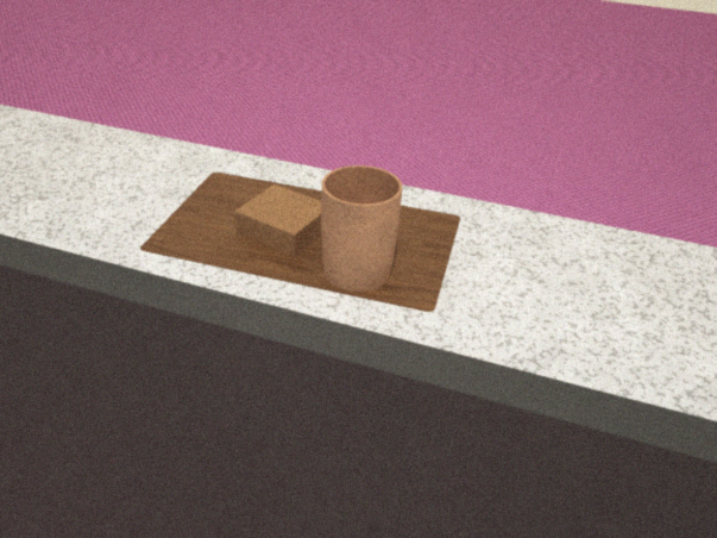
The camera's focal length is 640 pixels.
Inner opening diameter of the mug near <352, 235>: 8.9 cm
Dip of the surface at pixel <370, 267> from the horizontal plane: 87 deg
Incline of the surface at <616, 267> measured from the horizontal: 0 deg
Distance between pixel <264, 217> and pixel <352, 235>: 16.9 cm
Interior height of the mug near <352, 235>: 12.7 cm
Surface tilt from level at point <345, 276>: 86 deg
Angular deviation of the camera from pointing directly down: 53 deg
